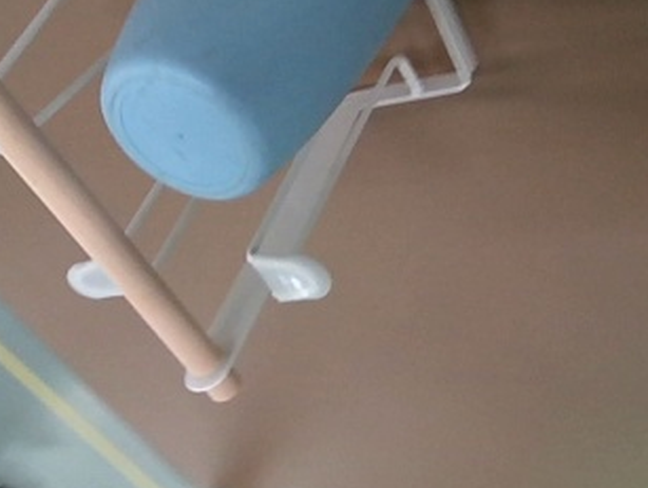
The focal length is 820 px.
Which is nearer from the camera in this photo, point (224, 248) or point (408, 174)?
point (408, 174)

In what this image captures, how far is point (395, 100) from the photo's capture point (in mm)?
396

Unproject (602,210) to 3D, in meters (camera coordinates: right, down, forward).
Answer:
(0.135, -0.017, 0.408)

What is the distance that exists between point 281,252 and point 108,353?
1.769ft

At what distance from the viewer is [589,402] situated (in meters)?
0.540

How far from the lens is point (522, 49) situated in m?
0.354

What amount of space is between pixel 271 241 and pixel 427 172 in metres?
0.171

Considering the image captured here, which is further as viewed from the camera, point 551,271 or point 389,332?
point 389,332

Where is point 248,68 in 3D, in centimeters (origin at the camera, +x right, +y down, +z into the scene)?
(-2.1, -4.8, 22.4)

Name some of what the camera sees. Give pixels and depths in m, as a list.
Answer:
- rack (418,41): 0.368 m
- cup (260,11): 0.231 m

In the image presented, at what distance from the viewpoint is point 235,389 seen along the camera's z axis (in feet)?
1.026

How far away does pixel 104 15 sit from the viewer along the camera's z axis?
1.375 feet

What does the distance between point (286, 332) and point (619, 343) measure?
0.769 ft

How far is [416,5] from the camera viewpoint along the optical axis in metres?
0.353

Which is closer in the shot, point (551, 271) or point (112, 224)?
point (112, 224)

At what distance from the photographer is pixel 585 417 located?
0.555m

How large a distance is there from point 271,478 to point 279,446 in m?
0.090

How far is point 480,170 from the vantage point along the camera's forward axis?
1.364 ft
